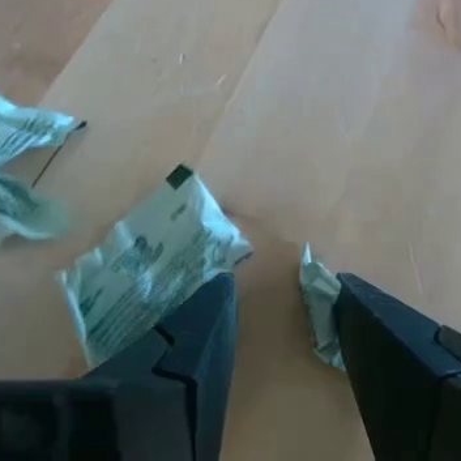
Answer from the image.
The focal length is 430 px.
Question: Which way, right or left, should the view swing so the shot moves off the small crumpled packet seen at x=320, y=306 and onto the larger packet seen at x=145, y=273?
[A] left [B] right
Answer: [A] left

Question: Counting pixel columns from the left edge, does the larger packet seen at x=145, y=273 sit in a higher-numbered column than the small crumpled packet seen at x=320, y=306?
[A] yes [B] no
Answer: [B] no

